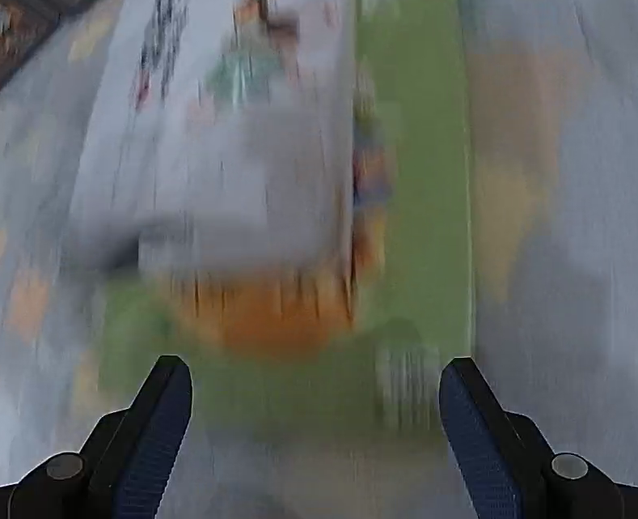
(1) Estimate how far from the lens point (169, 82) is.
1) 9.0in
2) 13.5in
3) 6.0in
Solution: 1
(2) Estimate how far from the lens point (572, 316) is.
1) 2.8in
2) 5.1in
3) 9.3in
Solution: 2
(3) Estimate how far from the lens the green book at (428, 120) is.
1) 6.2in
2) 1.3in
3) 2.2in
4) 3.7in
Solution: 1
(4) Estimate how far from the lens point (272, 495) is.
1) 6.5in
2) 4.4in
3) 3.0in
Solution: 1
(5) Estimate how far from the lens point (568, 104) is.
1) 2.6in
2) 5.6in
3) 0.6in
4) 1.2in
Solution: 2
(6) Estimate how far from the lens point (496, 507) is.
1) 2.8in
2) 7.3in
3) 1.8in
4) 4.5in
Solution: 1
